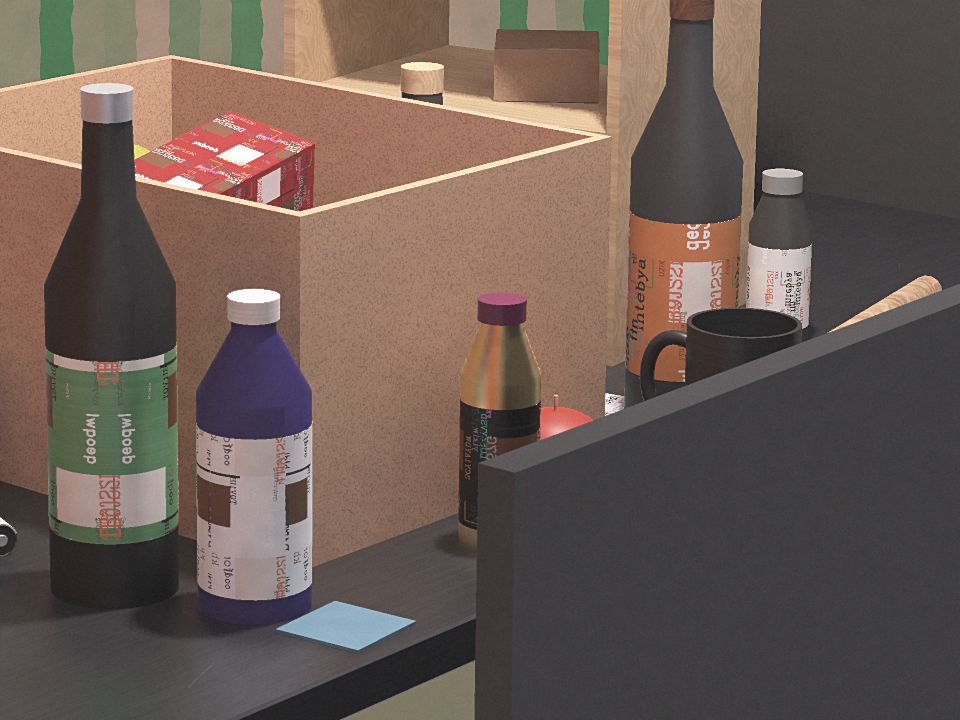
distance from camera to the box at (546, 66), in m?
I'd estimate 2.54 meters.
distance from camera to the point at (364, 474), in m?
I'd estimate 2.09 meters.
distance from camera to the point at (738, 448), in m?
I'd estimate 1.58 meters.
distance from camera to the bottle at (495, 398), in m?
I'd estimate 2.06 meters.
